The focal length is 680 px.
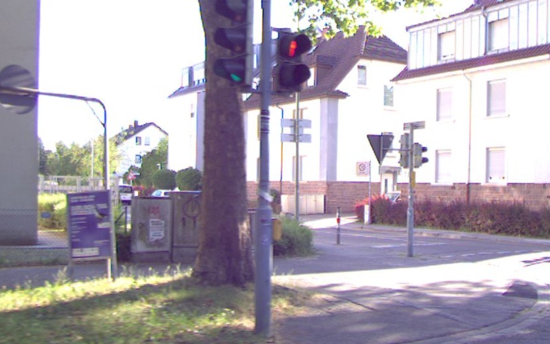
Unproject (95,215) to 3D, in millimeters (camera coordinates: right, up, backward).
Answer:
(-2404, -566, -9205)

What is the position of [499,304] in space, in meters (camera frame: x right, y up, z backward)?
(2.98, -1.69, -8.86)

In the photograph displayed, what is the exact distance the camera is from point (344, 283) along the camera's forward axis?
10530mm

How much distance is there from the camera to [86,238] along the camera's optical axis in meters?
9.22

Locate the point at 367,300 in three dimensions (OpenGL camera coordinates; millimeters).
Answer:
(1175, -1565, -8521)

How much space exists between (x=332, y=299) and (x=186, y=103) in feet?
184

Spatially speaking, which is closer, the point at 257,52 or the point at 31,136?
the point at 257,52

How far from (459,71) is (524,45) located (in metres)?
3.74

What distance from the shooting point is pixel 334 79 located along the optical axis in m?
42.7

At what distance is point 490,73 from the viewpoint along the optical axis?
3132 centimetres

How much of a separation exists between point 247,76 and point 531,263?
1089cm

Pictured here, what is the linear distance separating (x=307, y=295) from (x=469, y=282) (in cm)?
392

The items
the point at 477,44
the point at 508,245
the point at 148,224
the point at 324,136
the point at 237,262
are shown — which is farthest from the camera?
the point at 324,136

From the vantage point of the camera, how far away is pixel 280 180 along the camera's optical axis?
4665 cm

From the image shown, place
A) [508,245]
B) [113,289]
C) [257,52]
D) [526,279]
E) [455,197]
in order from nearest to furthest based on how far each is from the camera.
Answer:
[257,52]
[113,289]
[526,279]
[508,245]
[455,197]

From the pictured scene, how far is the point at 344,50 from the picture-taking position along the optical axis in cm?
4495

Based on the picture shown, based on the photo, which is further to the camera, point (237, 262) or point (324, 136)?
point (324, 136)

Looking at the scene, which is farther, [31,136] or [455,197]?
[455,197]

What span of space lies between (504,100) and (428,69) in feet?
15.5

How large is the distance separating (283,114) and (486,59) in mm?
15274

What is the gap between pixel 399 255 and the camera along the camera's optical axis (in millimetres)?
16293

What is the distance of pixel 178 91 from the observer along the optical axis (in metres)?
64.9

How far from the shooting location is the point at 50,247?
49.7ft
